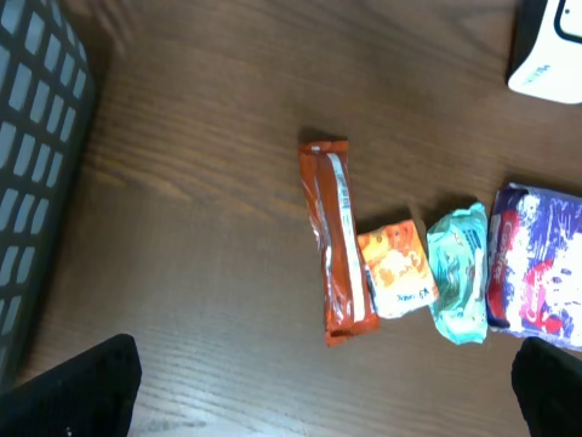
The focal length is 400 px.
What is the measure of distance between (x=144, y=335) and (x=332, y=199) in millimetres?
201

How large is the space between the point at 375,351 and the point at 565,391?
29.5 cm

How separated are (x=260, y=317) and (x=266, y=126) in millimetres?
176

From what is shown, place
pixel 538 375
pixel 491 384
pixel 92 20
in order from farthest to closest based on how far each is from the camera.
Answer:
pixel 92 20 → pixel 491 384 → pixel 538 375

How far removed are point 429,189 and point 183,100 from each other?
0.25 meters

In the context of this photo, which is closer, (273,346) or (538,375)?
(538,375)

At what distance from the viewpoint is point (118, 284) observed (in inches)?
14.00

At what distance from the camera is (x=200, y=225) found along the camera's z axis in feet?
1.19

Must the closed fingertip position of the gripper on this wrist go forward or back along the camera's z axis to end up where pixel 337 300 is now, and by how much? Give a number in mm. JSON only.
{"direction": "forward", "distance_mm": 239}

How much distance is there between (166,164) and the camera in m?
0.37

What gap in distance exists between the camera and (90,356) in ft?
0.28

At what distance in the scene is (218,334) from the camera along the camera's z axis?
352 millimetres

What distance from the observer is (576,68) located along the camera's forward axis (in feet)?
1.08

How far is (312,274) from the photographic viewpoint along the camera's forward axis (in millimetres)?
360

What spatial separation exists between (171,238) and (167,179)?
0.05 m

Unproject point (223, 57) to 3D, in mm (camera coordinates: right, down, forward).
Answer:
(-64, -154, 383)

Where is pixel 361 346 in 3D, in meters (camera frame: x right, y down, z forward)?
(0.065, 0.116, 0.353)

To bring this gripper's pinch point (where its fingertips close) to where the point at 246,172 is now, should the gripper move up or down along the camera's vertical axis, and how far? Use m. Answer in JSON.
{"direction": "up", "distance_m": 0.076}

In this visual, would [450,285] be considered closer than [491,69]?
Yes

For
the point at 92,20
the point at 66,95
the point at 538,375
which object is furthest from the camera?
the point at 92,20

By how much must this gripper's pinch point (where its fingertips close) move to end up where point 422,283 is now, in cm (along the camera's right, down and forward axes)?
(10.5, 2.2, 23.3)

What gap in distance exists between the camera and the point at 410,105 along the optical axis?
0.38 metres

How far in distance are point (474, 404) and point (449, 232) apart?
0.545 feet

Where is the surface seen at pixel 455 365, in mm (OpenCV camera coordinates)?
(153, 137, 353)

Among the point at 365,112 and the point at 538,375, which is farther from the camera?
the point at 365,112

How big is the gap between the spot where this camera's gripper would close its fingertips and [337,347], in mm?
273

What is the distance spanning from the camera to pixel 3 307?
28.3 centimetres
